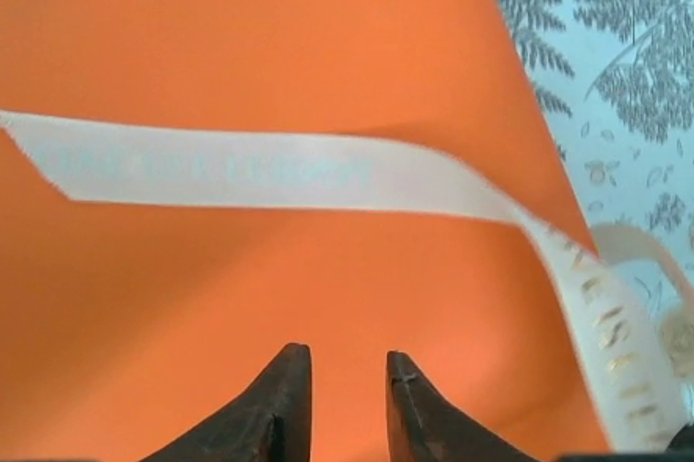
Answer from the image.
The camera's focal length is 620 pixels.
Input: Which side of the frame, right or left, holds the orange paper at (28, 324)?
Output: Left
Input: If air were blown at the cream ribbon at (108, 163) from the photo's middle outward, which way would the cream ribbon at (108, 163) be pushed, right or left?
Output: Left
